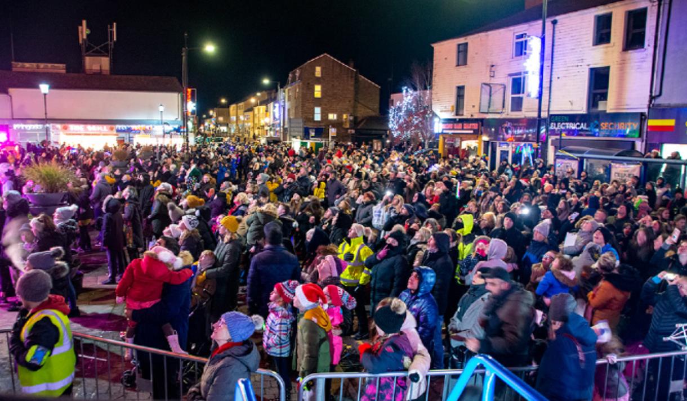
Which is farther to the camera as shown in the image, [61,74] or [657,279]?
[61,74]

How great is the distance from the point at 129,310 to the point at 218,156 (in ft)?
83.7

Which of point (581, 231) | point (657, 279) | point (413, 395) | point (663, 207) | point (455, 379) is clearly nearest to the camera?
point (413, 395)

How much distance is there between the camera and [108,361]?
458 cm

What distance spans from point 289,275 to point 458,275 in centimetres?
262

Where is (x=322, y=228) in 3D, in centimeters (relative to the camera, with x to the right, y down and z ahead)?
(-39, 52, 938)

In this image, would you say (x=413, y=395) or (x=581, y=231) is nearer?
(x=413, y=395)

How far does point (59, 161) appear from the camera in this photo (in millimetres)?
19938

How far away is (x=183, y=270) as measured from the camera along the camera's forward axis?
5336 millimetres

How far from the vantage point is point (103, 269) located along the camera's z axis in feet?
34.0

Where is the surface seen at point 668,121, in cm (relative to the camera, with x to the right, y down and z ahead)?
(1245, -304, 1909)

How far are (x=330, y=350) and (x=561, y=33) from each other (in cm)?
2395

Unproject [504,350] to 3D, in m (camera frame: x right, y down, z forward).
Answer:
(1.37, 1.27, 4.22)

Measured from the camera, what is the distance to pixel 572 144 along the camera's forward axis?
24.0m

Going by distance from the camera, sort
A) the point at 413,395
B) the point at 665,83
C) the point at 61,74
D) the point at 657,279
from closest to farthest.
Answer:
1. the point at 413,395
2. the point at 657,279
3. the point at 665,83
4. the point at 61,74

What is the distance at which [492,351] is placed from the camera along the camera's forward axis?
4238mm

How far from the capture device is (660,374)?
503 cm

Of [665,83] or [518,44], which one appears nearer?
[665,83]

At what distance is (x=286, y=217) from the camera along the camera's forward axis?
9.09 metres

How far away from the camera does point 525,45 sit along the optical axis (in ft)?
85.1

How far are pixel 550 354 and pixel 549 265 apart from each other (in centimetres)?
262

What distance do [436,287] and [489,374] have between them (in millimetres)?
2847

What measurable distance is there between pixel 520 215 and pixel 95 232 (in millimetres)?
11339
